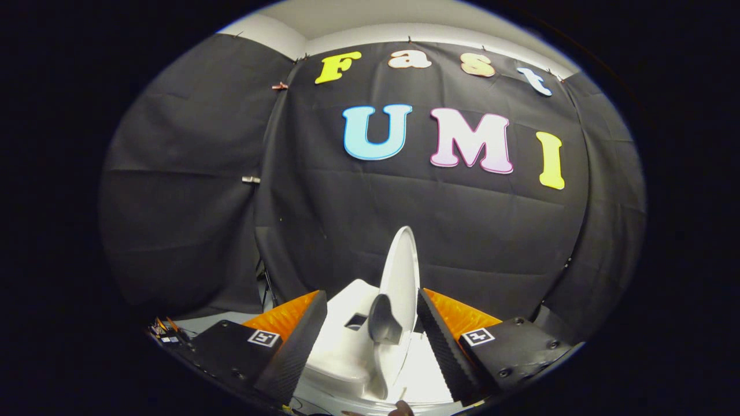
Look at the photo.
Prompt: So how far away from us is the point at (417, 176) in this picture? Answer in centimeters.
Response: 73.3cm

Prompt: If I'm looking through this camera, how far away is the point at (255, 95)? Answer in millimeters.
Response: 775mm

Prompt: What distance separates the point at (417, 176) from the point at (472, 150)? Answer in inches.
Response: 10.4in

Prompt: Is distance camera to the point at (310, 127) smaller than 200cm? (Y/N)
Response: Y

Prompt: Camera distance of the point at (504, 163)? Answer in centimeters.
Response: 61.2cm

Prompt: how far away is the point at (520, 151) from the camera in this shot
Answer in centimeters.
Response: 58.2cm

